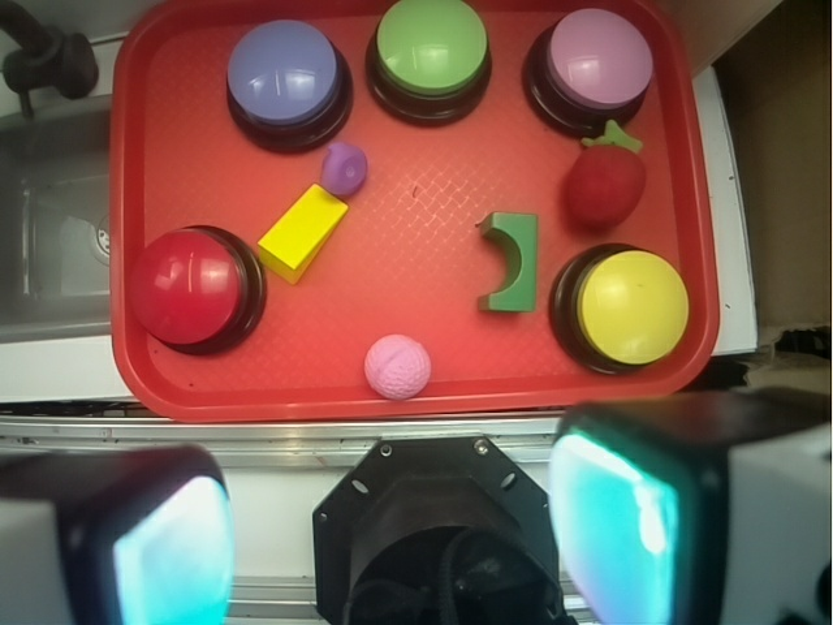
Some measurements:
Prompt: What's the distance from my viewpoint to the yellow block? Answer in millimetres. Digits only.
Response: 287

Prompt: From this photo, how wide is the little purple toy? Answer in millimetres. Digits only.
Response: 29

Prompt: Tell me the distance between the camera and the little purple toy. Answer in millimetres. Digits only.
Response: 280

